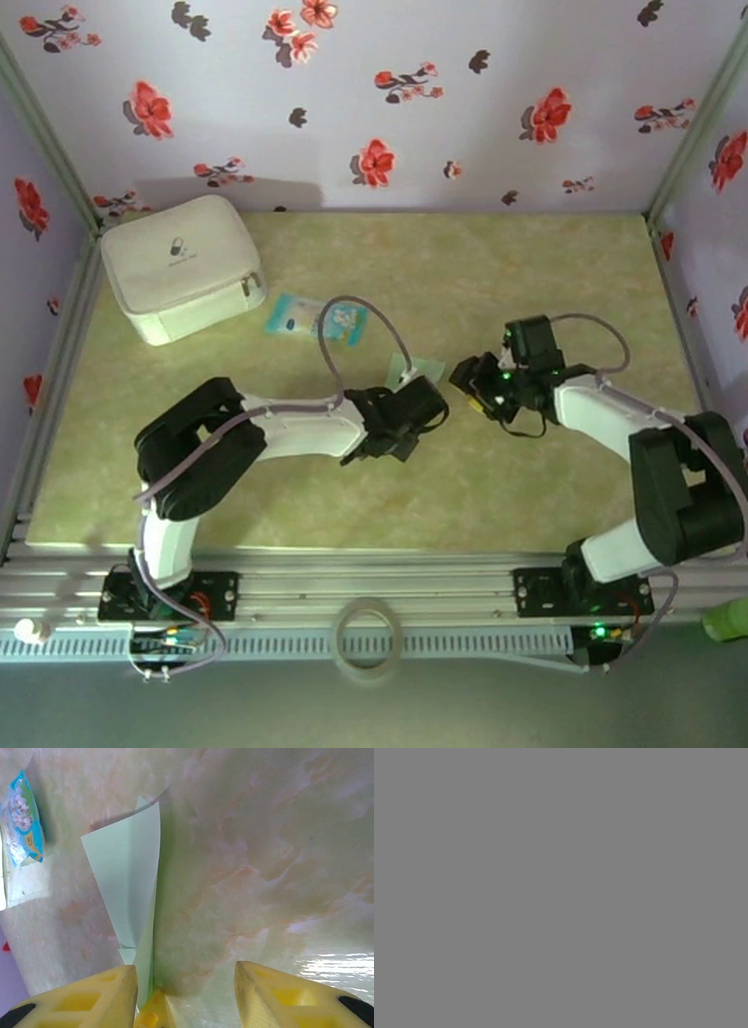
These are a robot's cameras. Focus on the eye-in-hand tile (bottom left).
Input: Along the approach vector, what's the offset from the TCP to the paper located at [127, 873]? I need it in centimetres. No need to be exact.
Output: 10
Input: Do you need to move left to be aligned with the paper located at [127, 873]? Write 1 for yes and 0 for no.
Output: 1
